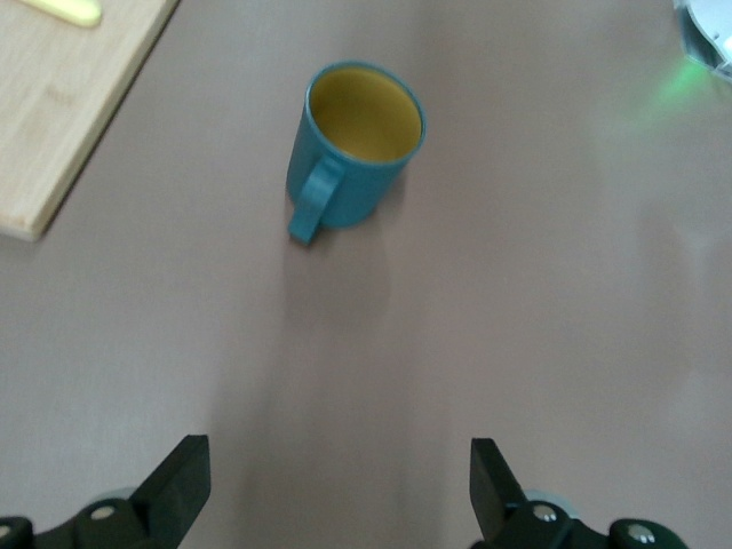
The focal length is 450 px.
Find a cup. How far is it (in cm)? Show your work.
Location: (361, 128)
Opposite edges: (338, 228), (376, 66)
Size in the image = √((376 − 338)² + (228 − 66)²) = 166 px
Physical size ≈ 11.9 cm
Distance = focal length × physical size / size in the image = 450 × 11.9 / 166 = 32.3 cm
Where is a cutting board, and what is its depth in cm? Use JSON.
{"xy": [66, 74], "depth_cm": 30.9}
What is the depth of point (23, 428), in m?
0.246
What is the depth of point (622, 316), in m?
0.430
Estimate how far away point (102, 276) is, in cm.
28.7
